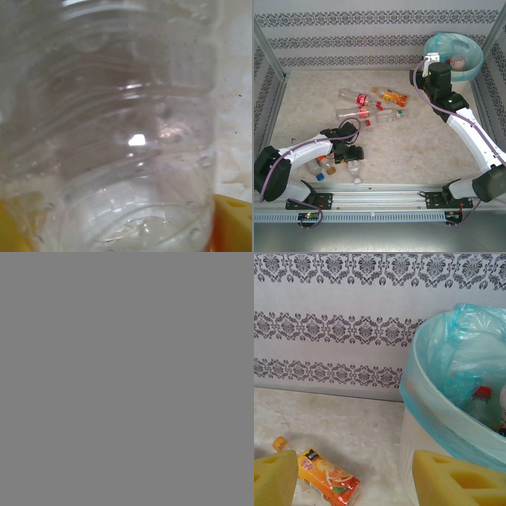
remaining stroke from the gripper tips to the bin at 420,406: 120 mm.
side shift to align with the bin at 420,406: 71 mm right.
